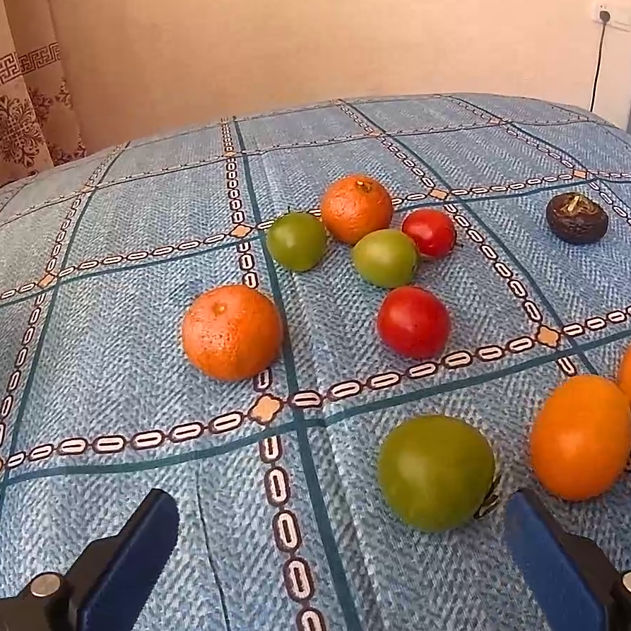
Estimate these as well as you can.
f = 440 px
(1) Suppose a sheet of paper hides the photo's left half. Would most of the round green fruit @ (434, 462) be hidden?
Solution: no
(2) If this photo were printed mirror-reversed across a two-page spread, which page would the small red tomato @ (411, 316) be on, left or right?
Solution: left
